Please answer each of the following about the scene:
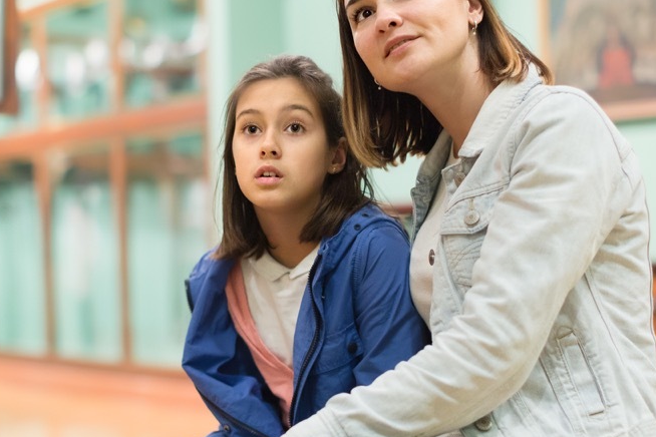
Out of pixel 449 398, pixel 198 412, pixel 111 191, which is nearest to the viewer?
pixel 449 398

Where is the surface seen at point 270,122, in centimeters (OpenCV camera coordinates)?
(-9, -14, 178)

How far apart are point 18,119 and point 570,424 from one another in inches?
348

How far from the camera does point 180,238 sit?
803cm

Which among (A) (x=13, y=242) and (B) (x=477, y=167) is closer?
(B) (x=477, y=167)

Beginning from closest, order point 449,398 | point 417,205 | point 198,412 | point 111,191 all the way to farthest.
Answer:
point 449,398, point 417,205, point 198,412, point 111,191

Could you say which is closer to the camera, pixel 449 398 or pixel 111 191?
pixel 449 398

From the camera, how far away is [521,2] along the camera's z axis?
605cm

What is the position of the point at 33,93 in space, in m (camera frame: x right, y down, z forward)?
(-2.35, -1.00, 9.51)

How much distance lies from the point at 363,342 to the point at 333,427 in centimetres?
22

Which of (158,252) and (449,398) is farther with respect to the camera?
(158,252)

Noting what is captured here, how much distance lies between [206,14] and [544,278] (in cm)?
622

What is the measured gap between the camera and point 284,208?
1.82 meters

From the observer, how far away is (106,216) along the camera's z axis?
343 inches

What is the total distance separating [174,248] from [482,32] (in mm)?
6546

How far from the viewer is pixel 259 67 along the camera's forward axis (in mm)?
1830

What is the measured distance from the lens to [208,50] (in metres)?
7.36

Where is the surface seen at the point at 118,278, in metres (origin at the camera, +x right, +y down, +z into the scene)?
(-1.48, 0.42, 8.41)

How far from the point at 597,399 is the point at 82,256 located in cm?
785

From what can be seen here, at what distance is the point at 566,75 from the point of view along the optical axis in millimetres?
5775

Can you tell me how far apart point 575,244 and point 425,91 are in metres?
0.35

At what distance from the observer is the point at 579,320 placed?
1469mm

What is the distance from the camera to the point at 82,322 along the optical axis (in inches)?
350
